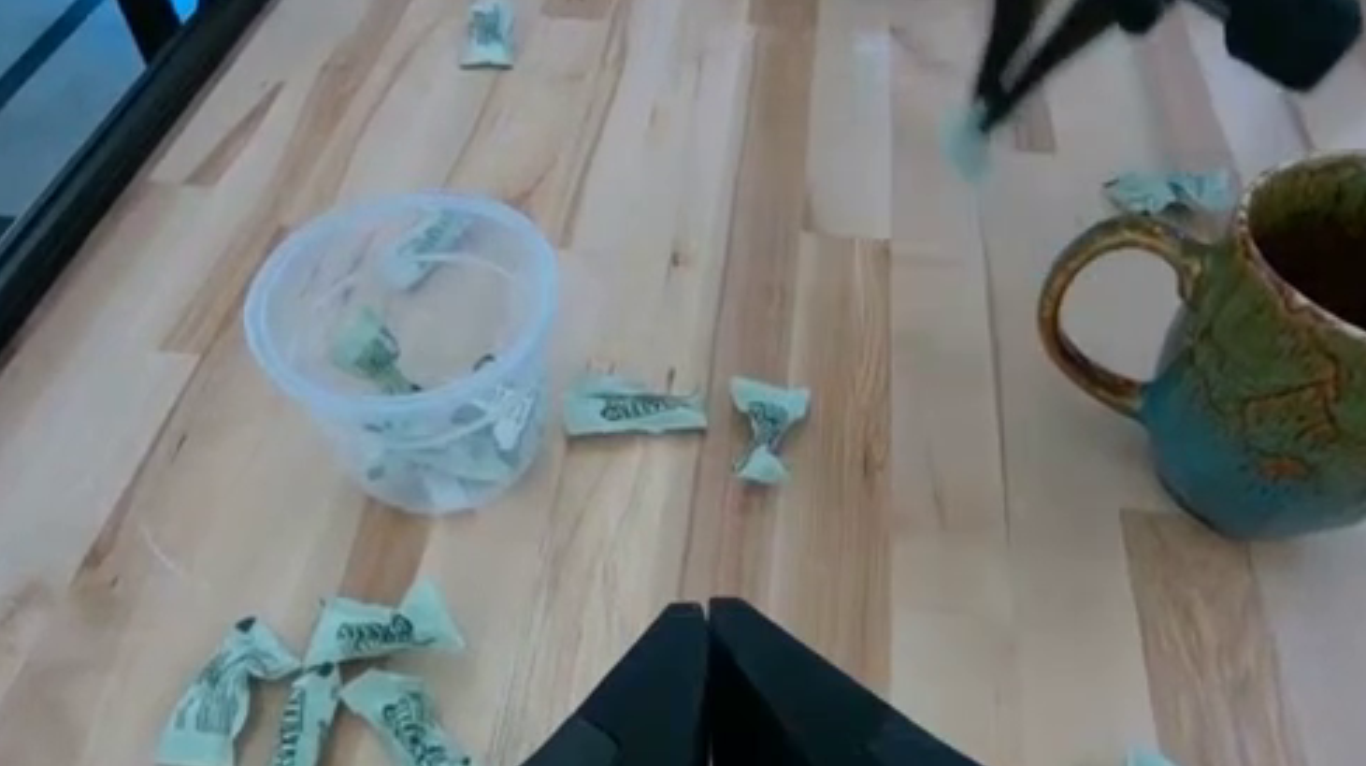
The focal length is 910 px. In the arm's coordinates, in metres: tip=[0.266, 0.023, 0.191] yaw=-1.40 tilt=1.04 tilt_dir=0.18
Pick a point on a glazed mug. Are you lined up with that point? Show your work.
Glazed mug: pixel (1333, 391)
Going straight down, the gripper lands: below the image
Offset right in the image ≈ 0.193 m
Offset up in the image ≈ 0.132 m
Image right, in the arm's axes = (cos(yaw), sin(yaw)) = (cos(-1.40), sin(-1.40)) = (0.170, -0.985)
Image up, in the arm's axes = (-sin(yaw), cos(yaw)) = (0.985, 0.170)
Move = offset right × image right + offset up × image up = 0.193 × (0.170, -0.985) + 0.132 × (0.985, 0.170) = (0.163, -0.168) m
Target = tip + move = (0.266, 0.023) + (0.163, -0.168) = (0.429, -0.145) m
Distance to move = √(0.163² + (-0.168)²) = 0.234 m
Lined up (within 0.02 m)? 0.234 ≥ 0.02, so no
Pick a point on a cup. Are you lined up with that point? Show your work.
Cup: pixel (405, 293)
Going straight down, the gripper lands: below the image
Offset right in the image ≈ -0.103 m
Offset up in the image ≈ 0.234 m
Image right, in the arm's axes = (cos(yaw), sin(yaw)) = (cos(-1.40), sin(-1.40)) = (0.170, -0.985)
Image up, in the arm's axes = (-sin(yaw), cos(yaw)) = (0.985, 0.170)
Move = offset right × image right + offset up × image up = -0.103 × (0.170, -0.985) + 0.234 × (0.985, 0.170) = (0.213, 0.141) m
Target = tip + move = (0.266, 0.023) + (0.213, 0.141) = (0.479, 0.164) m
Distance to move = √(0.213² + 0.141²) = 0.255 m
Lined up (within 0.02 m)? 0.255 ≥ 0.02, so no
